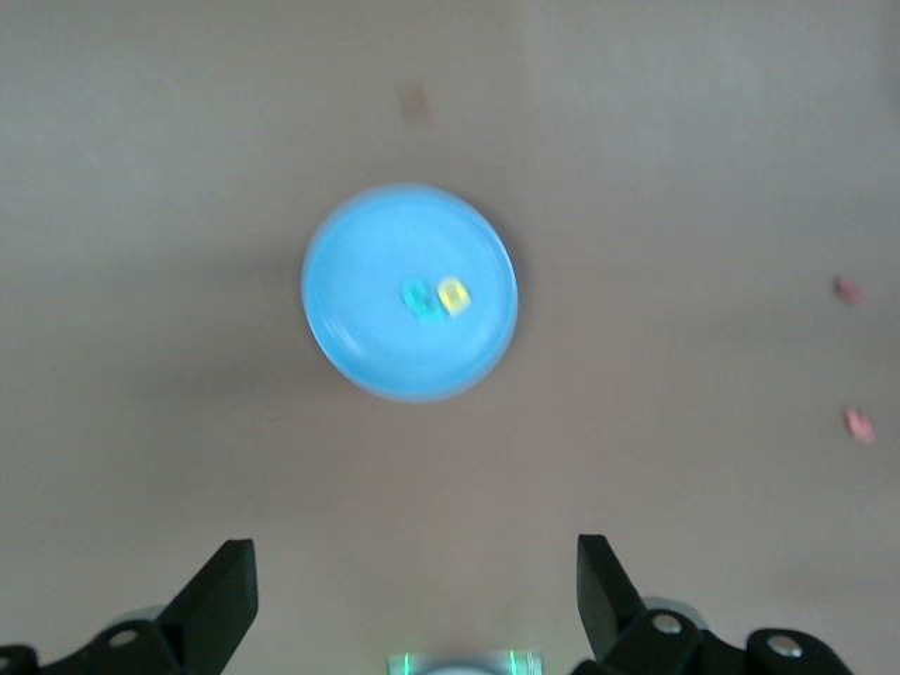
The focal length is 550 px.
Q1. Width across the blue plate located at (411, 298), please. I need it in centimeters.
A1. 19.7 cm

